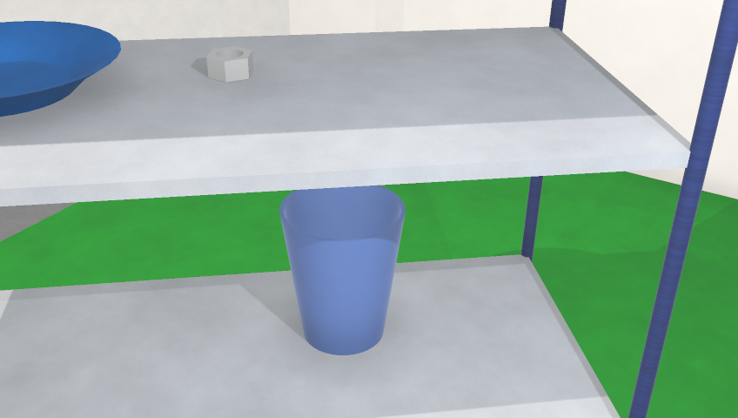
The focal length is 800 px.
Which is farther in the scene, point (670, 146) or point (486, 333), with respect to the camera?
point (486, 333)

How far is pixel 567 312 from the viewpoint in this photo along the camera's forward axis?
0.98 metres

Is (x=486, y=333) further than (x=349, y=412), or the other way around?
(x=486, y=333)

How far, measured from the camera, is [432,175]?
0.40m

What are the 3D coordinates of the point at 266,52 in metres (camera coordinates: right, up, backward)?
(-0.069, 0.106, -0.540)

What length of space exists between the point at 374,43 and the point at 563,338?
0.848 ft

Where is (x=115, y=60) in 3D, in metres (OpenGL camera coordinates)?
(-0.166, 0.097, -0.524)

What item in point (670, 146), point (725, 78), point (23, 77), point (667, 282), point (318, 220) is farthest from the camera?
point (318, 220)

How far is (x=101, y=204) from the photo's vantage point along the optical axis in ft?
3.94

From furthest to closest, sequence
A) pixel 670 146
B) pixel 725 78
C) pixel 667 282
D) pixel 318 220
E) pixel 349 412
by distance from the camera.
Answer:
pixel 318 220
pixel 349 412
pixel 667 282
pixel 670 146
pixel 725 78

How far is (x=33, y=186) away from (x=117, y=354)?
0.24 meters

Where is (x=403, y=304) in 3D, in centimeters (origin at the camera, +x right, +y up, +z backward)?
(2.7, -7.6, -63.4)

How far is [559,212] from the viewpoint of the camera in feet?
3.92

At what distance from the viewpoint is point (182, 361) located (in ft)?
1.88

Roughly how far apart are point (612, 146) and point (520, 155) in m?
0.05

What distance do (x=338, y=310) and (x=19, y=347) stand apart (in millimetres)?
238

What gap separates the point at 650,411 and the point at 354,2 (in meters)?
0.92

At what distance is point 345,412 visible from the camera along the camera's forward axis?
529 mm

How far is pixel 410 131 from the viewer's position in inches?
16.92

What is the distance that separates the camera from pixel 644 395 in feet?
1.60

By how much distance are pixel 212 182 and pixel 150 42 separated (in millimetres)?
218

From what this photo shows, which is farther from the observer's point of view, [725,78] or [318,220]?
[318,220]

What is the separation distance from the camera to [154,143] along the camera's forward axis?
1.356 ft
